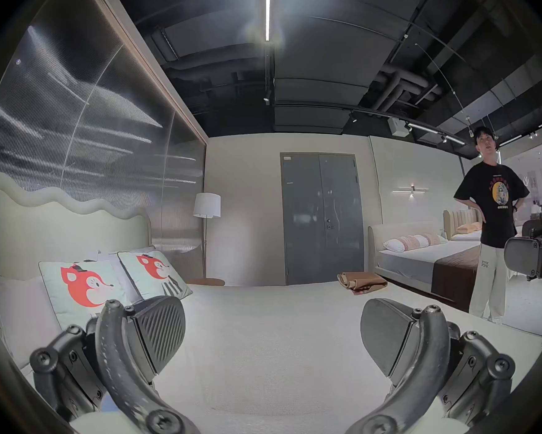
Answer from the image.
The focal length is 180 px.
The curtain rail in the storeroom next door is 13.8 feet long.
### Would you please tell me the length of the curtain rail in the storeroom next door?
13.8 feet.

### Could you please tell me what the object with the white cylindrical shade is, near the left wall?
A lamp.

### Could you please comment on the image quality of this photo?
The image is fairly clear, with wide-angle distortion and dark, vignetted corners.

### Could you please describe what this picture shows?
A two-fingered gripper is held over a white bed in a showroom-like bedroom space, with patterned pillows, a folded brown cloth, grey double doors and a person standing to the right.

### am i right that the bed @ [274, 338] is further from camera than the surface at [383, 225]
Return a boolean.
false

